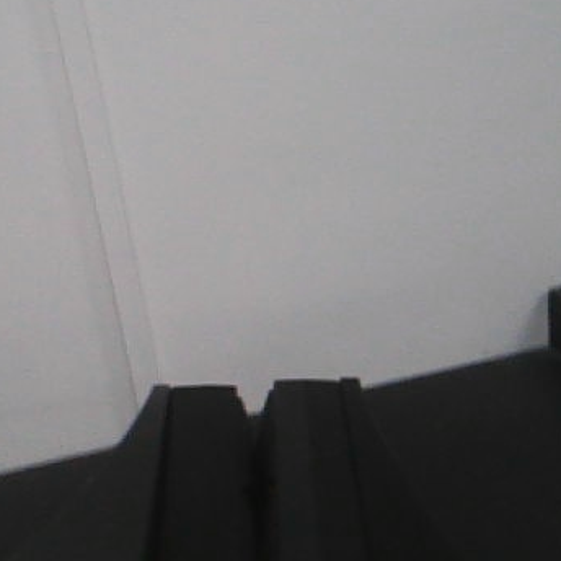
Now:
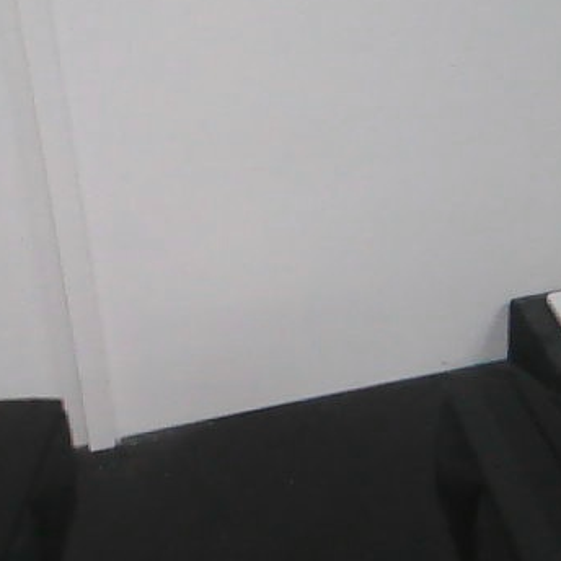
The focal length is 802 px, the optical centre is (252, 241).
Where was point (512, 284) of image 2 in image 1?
[550, 273]
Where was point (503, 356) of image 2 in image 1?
[544, 343]
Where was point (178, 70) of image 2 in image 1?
[215, 82]
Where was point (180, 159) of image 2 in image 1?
[220, 166]
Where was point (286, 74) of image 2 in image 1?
[318, 79]
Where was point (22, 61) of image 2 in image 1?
[68, 81]
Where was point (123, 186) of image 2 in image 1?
[167, 194]
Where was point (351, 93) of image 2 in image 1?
[382, 95]
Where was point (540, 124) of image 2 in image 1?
out of view
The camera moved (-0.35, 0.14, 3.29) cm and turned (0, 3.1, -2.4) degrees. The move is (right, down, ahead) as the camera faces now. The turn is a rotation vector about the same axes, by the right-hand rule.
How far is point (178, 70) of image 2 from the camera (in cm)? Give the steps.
Same point in image 1: (215, 82)
Lens distortion: small
Without the rotation = (215, 82) rotated by (0, -3.1, 2.4) degrees = (178, 79)
Shift in y = 79 - 70 = 9 px, too small to triangulate
Depth by eye ≈ 70.3 cm
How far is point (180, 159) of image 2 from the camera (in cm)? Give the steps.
Same point in image 1: (220, 166)
Lens distortion: small
Without the rotation = (220, 166) rotated by (0, -3.1, 2.4) degrees = (180, 164)
Shift in y = 164 - 159 = 5 px, too small to triangulate
Depth by eye ≈ 72.4 cm
